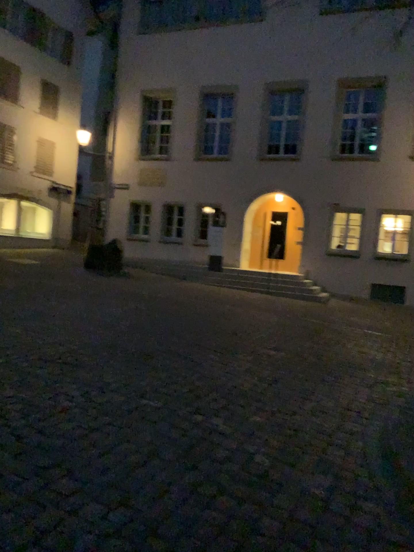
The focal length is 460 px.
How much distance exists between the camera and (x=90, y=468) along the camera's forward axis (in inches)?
98.7

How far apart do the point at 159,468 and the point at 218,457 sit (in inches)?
16.1

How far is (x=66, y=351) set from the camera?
15.6 feet

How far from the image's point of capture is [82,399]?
3.52m

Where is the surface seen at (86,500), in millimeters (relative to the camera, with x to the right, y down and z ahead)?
(-576, 1106, 2199)

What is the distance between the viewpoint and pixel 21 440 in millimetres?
2748

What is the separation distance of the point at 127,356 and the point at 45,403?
157cm

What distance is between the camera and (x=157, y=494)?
91.3 inches

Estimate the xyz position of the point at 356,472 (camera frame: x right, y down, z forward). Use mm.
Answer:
(906, 1225, 2775)

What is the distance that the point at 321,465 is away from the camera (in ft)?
9.30

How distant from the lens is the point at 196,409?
142 inches

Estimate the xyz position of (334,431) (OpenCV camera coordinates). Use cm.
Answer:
(96, 121, 345)

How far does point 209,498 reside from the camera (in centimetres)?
235

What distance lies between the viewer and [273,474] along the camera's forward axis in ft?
8.77

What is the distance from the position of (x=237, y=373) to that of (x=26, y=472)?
268 centimetres
